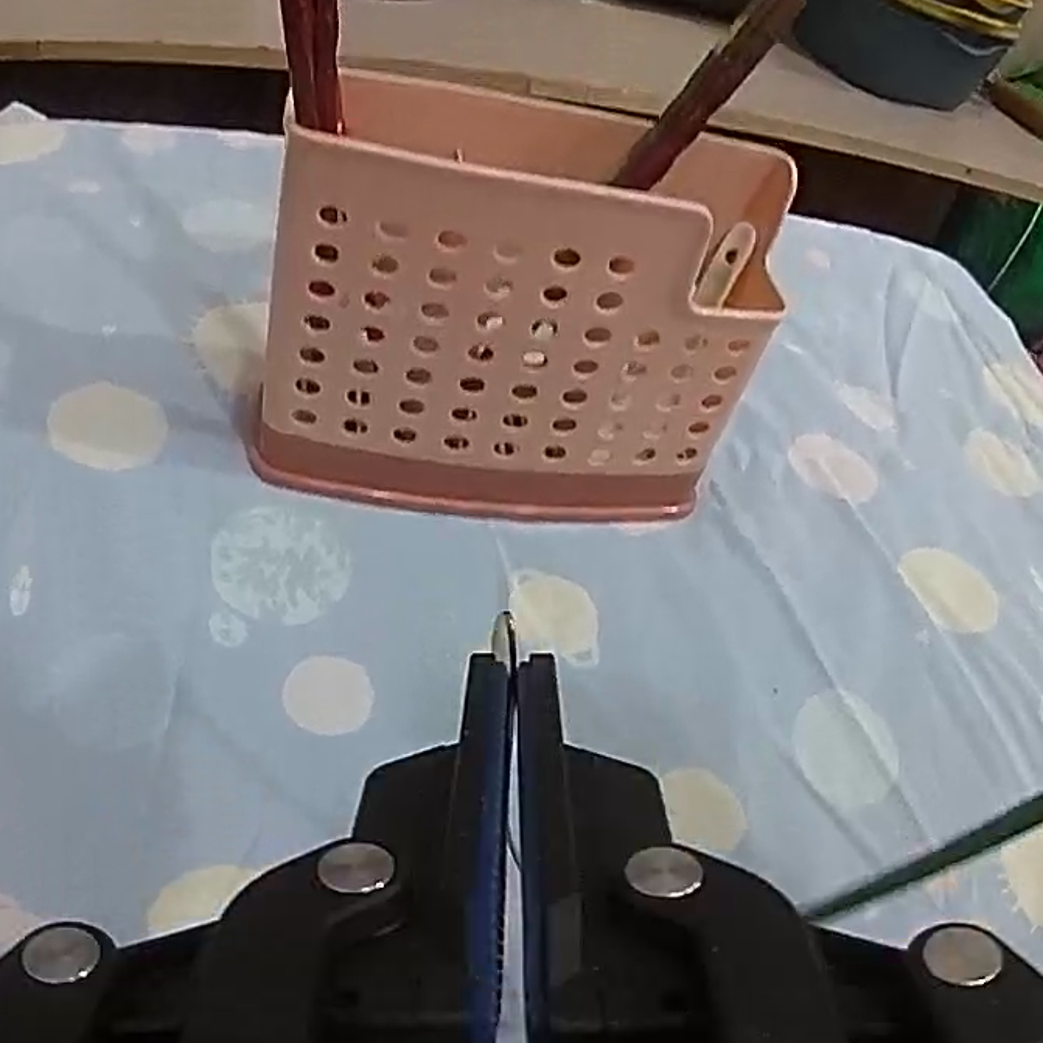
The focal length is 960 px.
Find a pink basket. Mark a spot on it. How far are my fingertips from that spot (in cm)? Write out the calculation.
Where the fingertips would meet: pixel (511, 680), depth ≈ 13.1 cm
Pink basket: pixel (488, 338), depth ≈ 32.3 cm
Forward = object depth − fingertip depth = 32.3 − 13.1 = 19.2 cm
Right of the fingertips ≈ -0.8 cm
Down from the fingertips ≈ -6.6 cm
Total distance = √(forward² + right² + down²) = √(19.2² + (-0.8)² + (-6.6)²) = 20.3 cm
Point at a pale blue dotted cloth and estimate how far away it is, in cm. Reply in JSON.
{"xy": [13, 653], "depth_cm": 28.2}
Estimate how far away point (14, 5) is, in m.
0.612
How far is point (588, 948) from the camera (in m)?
0.073
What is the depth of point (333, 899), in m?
0.073
